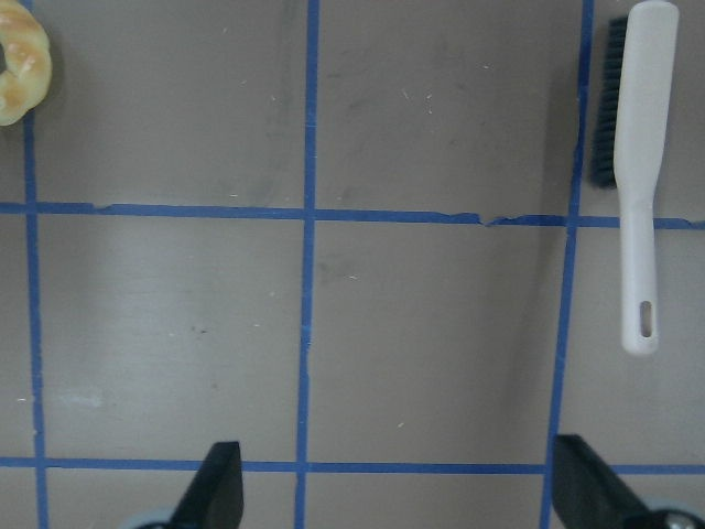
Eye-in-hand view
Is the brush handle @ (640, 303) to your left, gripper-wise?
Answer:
no
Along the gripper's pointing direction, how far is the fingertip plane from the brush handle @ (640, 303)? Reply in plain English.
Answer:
For the fingertips to be even with the brush handle @ (640, 303), the arm must advance 23.6 cm.
